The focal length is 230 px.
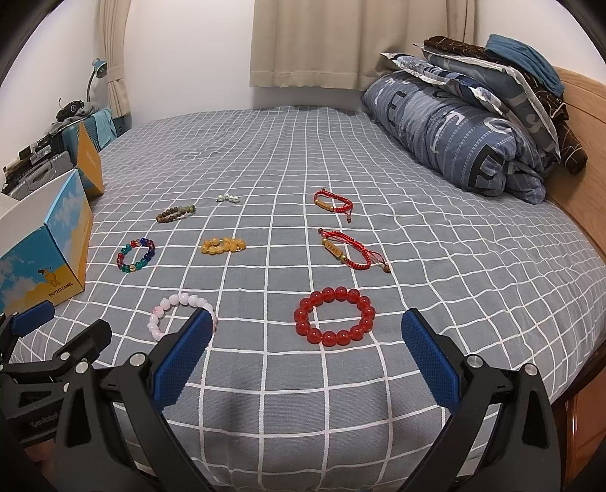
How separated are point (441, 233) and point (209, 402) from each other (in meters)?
0.37

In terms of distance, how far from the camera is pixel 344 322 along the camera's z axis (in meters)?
0.22

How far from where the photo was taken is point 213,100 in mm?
1025

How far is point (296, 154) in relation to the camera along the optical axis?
25.64 inches

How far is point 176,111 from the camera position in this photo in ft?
3.38

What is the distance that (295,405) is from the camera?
145 millimetres

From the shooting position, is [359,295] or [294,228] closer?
[359,295]

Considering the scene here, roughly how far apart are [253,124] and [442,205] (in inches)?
33.97

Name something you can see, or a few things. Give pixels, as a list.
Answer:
- red bead bracelet (335, 316)

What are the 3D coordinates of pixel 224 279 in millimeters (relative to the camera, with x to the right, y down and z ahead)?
(-96, 37, 248)

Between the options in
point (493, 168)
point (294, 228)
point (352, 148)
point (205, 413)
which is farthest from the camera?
point (352, 148)

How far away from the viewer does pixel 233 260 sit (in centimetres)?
27.3

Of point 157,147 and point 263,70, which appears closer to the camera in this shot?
point 157,147

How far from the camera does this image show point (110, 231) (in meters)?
0.30

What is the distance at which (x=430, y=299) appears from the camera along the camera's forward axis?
23.5 cm

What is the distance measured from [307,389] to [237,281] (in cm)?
14.0

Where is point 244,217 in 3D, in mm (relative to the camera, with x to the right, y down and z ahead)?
(-99, -43, 344)

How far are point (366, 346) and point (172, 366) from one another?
0.547 feet
